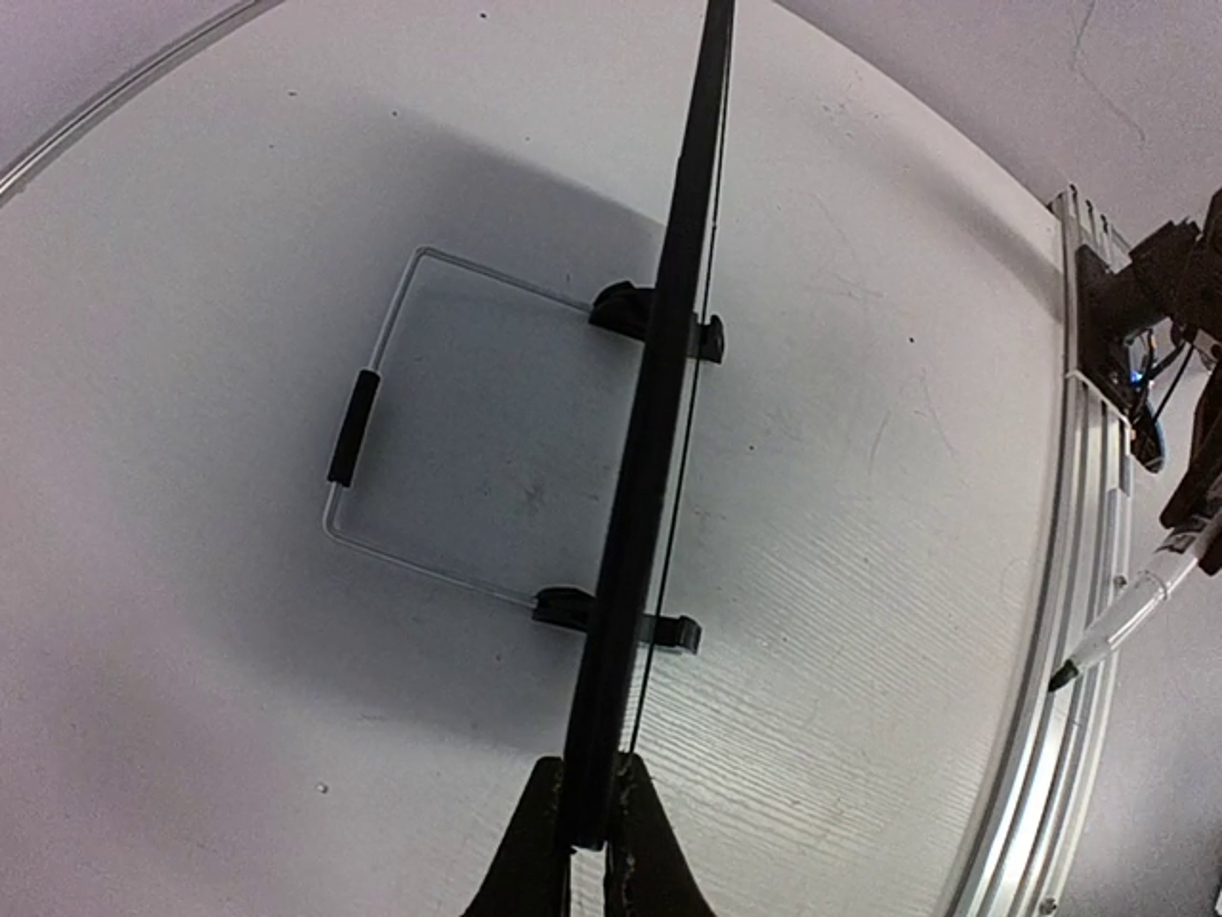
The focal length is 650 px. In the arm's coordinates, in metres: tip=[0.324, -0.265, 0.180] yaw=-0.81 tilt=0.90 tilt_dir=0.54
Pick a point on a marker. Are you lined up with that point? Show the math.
Marker: pixel (1142, 593)
Where the gripper would land, going straight down: (485, 742)
Offset right in the image ~ 0.106 m
Offset up in the image ~ 0.022 m
Image right, in the arm's axes = (cos(yaw), sin(yaw)) = (cos(-0.81), sin(-0.81)) = (0.689, -0.724)
Image up, in the arm's axes = (-sin(yaw), cos(yaw)) = (0.724, 0.689)
Move = offset right * image right + offset up * image up = 0.106 * (0.689, -0.724) + 0.022 * (0.724, 0.689) = (0.089, -0.062) m
Target = tip + move = (0.324, -0.265) + (0.089, -0.062) = (0.413, -0.327) m
Distance to move = sqrt(0.089**2 + (-0.062)**2) = 0.108 m
Lined up (within 0.02 m)? 0.108 >= 0.02, so no
